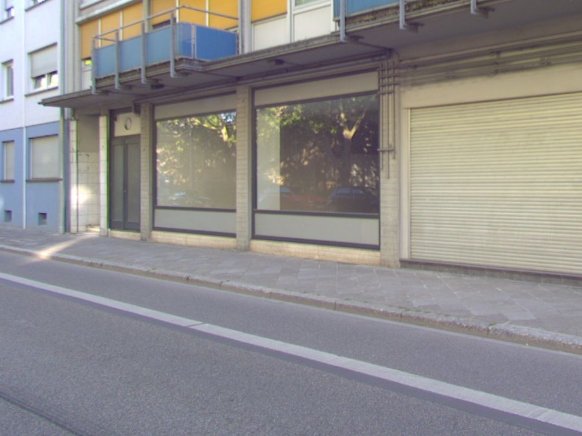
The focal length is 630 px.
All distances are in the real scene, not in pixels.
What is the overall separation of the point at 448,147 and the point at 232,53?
5.57 metres

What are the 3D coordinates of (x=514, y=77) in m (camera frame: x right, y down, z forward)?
(3.21, -1.95, 8.66)

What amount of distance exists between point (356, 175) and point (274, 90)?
9016 mm

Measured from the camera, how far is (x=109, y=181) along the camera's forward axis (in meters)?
17.9

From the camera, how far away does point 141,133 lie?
16.4 metres

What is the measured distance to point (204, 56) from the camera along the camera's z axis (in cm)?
1272

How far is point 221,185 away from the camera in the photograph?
58.0 feet

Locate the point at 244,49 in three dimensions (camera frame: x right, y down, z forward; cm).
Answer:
(-94, -341, 1316)

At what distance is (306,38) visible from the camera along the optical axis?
471 inches

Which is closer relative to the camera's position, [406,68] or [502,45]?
[502,45]

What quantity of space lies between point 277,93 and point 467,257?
5.23 m

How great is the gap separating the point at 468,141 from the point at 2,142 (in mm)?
19551

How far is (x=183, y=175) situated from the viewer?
16901mm

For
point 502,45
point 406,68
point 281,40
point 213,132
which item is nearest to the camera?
point 502,45

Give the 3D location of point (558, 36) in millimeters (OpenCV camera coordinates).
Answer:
(3648, -2409, 8134)

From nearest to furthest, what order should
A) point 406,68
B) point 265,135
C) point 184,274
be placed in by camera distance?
point 406,68
point 184,274
point 265,135

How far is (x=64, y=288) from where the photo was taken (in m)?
10.4

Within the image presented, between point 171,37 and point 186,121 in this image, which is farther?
point 186,121

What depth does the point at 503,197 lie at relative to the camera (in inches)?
351

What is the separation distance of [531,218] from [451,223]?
4.45ft

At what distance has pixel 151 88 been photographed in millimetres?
14208

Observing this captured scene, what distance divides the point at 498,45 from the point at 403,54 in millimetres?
1729

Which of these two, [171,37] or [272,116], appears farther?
[272,116]
